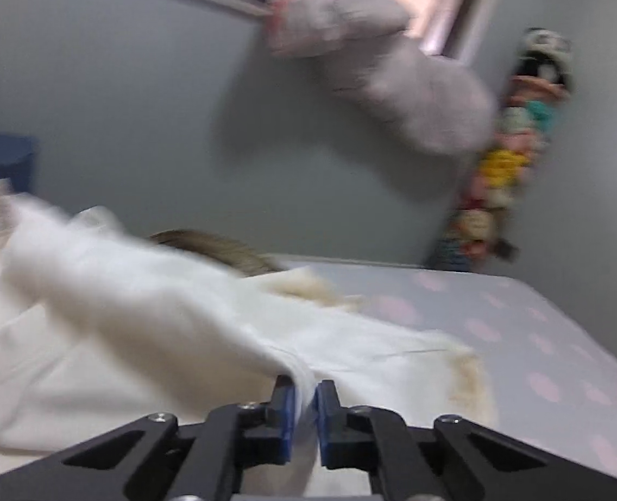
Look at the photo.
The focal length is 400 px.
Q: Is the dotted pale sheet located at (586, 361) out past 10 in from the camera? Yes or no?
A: Yes.
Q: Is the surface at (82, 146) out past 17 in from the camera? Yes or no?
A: Yes.
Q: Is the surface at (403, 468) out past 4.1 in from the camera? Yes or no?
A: No.
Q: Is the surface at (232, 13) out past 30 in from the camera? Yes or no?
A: Yes.
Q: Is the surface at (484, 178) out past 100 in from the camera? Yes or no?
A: No.
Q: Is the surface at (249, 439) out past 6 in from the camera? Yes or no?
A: No.
